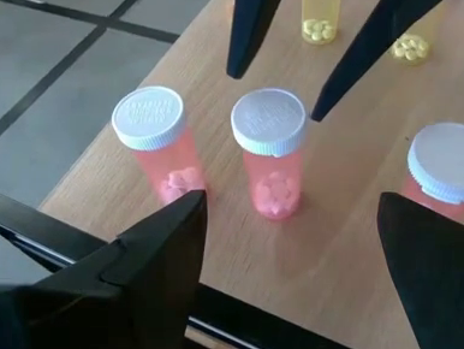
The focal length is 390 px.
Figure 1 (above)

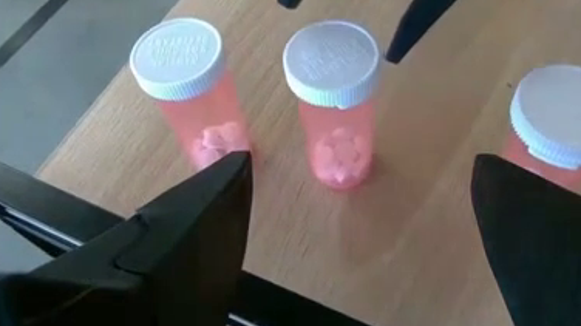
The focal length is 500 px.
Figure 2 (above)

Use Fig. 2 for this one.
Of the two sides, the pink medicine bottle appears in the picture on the left.
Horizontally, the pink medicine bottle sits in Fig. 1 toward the left.
